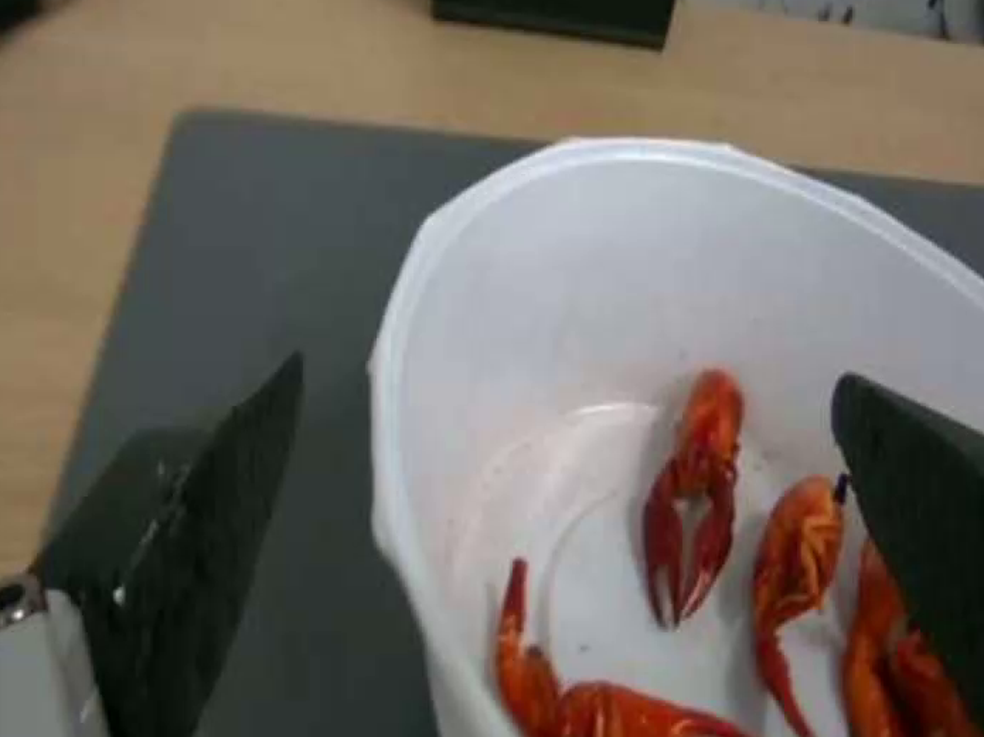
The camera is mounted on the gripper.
Input: will need to grip the shells at [697, 494], how wide is it
Answer in cm.
Output: 3.3
